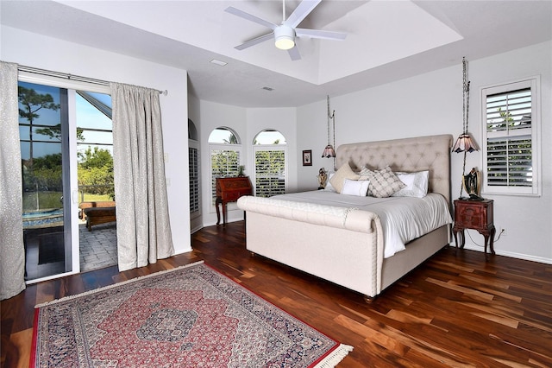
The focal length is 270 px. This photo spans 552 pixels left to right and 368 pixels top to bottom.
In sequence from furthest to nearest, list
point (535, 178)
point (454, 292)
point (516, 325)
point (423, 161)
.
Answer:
point (423, 161) > point (535, 178) > point (454, 292) > point (516, 325)

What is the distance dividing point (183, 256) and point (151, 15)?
3.04 m

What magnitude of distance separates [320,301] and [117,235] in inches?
104

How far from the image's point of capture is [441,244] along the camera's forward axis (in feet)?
12.3

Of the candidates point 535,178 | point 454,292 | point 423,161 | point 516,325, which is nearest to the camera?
point 516,325

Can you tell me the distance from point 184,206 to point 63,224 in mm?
1456

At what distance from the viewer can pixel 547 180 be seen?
332 cm

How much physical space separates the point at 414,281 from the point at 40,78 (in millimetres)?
4632

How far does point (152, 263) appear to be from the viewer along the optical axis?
3.58 meters

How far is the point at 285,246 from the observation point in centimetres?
323

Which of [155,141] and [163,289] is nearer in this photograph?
[163,289]

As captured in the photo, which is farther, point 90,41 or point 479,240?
point 479,240

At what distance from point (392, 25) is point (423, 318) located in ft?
11.6

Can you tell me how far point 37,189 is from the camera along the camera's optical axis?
3033 millimetres

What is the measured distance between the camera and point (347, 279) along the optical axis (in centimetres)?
257

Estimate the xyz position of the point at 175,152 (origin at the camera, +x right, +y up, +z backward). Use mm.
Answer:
(-1504, 471, -3967)

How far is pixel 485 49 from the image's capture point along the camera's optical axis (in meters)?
3.48

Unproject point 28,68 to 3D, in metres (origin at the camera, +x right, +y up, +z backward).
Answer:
(-2.62, 1.22, -2.81)

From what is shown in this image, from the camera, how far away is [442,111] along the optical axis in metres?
4.15

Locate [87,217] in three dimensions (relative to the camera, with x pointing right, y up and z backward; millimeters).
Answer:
(-2608, -460, -3668)

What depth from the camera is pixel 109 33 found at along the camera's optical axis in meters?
2.89

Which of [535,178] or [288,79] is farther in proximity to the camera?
[288,79]

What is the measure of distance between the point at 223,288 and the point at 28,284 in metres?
2.21
